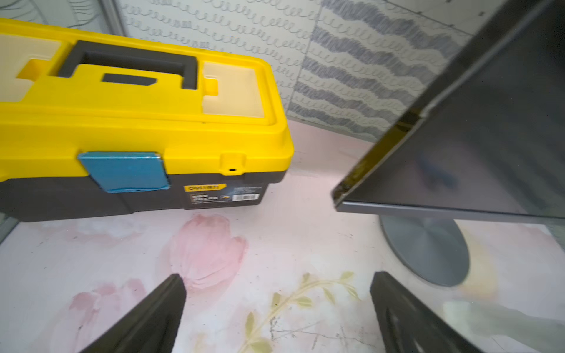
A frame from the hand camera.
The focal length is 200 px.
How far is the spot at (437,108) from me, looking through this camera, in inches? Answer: 3.7 in
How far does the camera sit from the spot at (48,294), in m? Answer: 0.237 m
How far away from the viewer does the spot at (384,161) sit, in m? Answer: 0.124 m
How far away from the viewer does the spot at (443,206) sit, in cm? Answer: 18.9 cm
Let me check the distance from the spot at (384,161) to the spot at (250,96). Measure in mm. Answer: 179 mm
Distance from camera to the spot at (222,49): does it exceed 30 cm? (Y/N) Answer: Y
